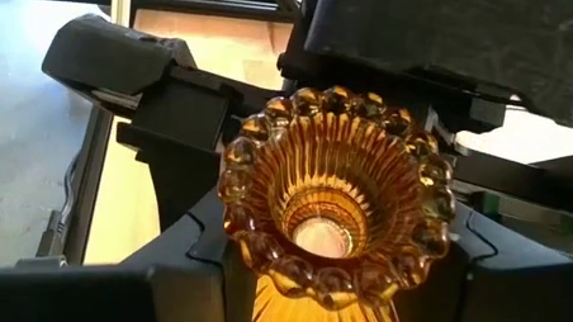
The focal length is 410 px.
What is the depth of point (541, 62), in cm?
6.8
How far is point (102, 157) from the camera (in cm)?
37.1
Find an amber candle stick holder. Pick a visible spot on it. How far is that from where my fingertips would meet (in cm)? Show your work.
Where the fingertips would meet: pixel (323, 175), depth ≈ 10.9 cm
Amber candle stick holder: pixel (336, 194), depth ≈ 7.3 cm
Ahead = object depth − fingertip depth = 7.3 − 10.9 = -3.6 cm
Right of the fingertips ≈ -0.1 cm
Down from the fingertips ≈ -0.3 cm
Distance = √(ahead² + right² + down²) = √((-3.6)² + (-0.1)² + (-0.3)²) = 3.6 cm
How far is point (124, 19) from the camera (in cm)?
50.7
